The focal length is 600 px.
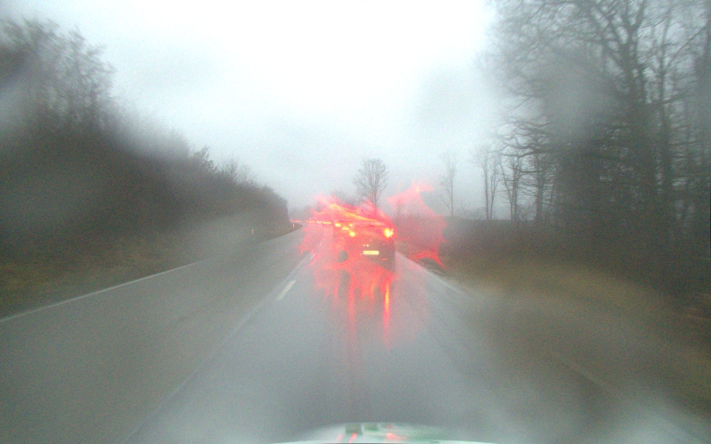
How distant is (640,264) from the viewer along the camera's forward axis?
1612 cm

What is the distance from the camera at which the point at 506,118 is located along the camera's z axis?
25954mm

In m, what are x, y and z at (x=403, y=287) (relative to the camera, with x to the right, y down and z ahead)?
(1.30, 2.05, 18.49)

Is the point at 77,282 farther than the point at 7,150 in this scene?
No

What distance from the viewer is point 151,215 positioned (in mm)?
30745

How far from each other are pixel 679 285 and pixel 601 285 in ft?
11.8

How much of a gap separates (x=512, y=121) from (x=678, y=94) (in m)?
10.4

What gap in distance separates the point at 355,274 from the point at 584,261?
7106 millimetres

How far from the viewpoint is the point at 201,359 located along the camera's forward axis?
659 cm

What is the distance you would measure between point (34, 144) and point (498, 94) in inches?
714

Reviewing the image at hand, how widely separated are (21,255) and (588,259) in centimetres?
1656

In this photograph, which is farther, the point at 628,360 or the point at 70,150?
the point at 70,150

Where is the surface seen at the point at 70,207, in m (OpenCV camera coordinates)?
(-10.24, -0.37, 21.04)

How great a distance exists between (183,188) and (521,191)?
20.9 meters

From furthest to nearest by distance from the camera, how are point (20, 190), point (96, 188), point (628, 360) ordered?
point (96, 188)
point (20, 190)
point (628, 360)

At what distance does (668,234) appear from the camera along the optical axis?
14.6 m

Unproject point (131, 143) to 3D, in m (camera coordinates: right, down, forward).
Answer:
(-10.51, -3.26, 27.32)

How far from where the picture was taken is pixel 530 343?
7680 millimetres

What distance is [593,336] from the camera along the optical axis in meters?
7.95

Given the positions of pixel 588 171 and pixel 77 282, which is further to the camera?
pixel 588 171

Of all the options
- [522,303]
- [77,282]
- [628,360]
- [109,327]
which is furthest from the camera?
[77,282]

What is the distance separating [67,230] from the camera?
2086 centimetres

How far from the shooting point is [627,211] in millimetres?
19397
